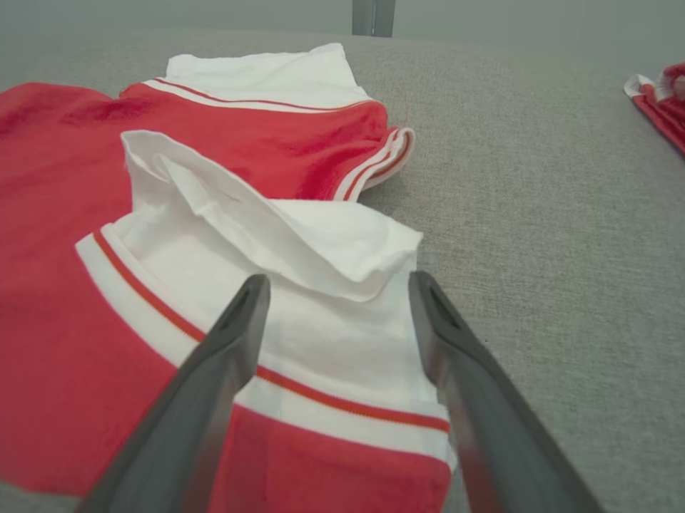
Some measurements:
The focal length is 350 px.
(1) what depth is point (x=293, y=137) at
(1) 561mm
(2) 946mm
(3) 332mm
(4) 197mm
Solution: 4
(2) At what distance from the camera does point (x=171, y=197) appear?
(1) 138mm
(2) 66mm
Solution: 1
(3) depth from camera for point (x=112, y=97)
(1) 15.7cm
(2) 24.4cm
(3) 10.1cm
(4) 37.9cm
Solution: 2
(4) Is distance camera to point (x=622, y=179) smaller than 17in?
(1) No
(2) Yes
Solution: 2
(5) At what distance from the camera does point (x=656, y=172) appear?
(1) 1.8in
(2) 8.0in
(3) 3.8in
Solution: 2
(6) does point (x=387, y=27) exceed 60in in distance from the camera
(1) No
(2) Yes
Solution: 1
